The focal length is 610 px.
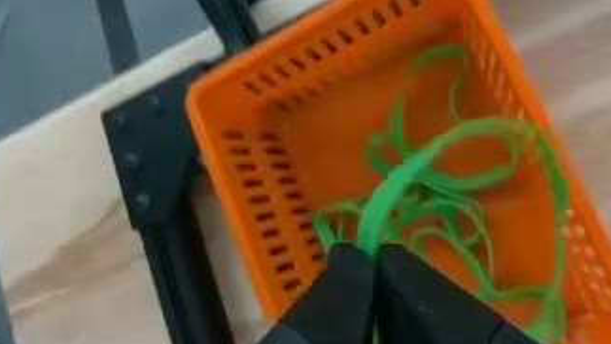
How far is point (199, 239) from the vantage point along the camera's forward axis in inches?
11.32

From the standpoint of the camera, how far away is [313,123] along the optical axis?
270mm

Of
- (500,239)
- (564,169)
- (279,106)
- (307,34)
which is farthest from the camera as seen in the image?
(279,106)

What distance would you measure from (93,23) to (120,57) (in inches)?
4.50

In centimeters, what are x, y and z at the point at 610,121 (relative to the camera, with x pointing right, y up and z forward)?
(11.5, 1.9, 22.8)

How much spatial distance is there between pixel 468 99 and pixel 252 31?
0.304 ft

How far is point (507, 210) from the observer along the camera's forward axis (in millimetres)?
238

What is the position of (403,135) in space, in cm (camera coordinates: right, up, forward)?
(4.1, 1.5, 25.5)

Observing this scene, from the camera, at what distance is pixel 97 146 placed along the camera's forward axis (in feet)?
1.056

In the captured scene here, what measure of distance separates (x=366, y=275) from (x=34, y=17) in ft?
5.038

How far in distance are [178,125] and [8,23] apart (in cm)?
140.2

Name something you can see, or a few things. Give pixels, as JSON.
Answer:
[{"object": "green rubber band", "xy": [436, 176]}]

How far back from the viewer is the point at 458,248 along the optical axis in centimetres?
24.0

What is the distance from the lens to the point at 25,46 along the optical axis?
1.443m

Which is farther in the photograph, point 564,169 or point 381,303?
point 564,169

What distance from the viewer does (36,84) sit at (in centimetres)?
142.4

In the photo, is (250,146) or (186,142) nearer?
(250,146)

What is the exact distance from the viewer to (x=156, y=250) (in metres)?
0.281
